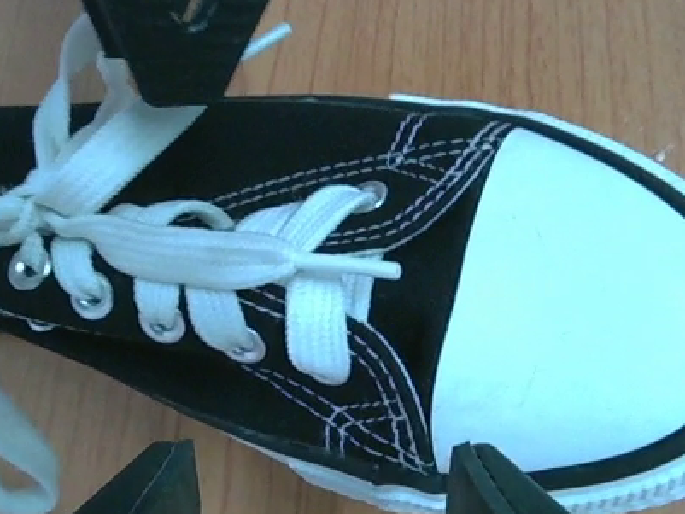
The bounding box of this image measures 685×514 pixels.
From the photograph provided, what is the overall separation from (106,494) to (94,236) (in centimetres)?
6.5

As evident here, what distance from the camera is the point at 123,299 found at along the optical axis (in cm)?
12.8

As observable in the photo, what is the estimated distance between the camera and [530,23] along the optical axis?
184mm

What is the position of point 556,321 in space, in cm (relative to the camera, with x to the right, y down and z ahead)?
(3.6, 1.1, 11.3)

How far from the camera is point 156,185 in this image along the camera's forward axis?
15.9 cm

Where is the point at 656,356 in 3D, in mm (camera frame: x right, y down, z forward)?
(51, 16, 109)

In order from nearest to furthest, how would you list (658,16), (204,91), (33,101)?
(204,91) < (658,16) < (33,101)

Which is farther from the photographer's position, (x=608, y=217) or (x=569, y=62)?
(x=569, y=62)

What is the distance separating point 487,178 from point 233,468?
0.095m

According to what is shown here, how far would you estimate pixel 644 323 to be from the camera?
0.361 ft

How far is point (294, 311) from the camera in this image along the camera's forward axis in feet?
0.393

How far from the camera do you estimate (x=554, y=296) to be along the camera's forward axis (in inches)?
4.52

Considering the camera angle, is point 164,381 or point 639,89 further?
point 639,89

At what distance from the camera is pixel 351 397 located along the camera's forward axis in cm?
12.3

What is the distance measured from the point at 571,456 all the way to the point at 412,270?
42mm

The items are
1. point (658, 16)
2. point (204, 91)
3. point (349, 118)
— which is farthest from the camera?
point (658, 16)

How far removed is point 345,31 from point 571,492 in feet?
0.465

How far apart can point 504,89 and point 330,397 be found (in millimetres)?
101

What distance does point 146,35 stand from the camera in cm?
10.6

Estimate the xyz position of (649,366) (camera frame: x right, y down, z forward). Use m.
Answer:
(0.049, 0.018, 0.109)

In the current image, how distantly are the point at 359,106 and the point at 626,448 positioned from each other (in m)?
0.091

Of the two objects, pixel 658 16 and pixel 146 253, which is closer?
pixel 146 253

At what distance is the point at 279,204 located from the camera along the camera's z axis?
5.74 inches
